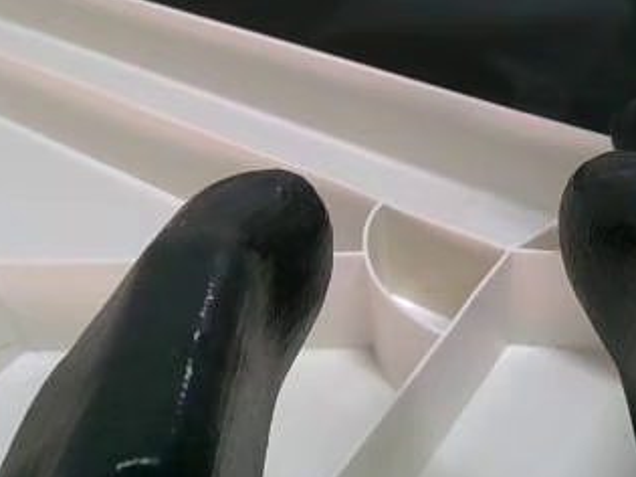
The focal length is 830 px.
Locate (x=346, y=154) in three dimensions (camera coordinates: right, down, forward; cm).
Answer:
(0.8, -2.4, 22.9)

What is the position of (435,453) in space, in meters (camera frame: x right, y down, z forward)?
(0.021, 0.038, 0.153)

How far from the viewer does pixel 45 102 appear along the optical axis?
252 millimetres

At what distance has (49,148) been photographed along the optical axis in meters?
0.252

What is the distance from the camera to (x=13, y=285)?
0.177m

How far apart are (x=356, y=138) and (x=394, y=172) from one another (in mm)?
17

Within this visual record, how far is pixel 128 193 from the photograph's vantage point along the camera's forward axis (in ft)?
0.764

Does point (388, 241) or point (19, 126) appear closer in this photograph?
point (388, 241)

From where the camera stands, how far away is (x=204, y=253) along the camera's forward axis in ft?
0.245

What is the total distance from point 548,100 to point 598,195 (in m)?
0.172

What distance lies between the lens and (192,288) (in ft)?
0.230

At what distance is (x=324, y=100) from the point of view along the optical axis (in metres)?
0.230

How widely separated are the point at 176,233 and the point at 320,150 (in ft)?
0.503

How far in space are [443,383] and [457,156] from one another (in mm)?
74

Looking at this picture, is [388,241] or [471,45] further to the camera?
[471,45]

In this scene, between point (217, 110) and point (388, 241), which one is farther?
point (217, 110)

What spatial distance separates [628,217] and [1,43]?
10.98 inches

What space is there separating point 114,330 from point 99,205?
169 millimetres

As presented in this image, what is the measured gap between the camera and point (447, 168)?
211 millimetres

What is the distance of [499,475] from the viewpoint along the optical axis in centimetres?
14.9

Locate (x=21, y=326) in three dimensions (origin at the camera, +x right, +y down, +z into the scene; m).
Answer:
(-0.063, 0.018, 0.183)
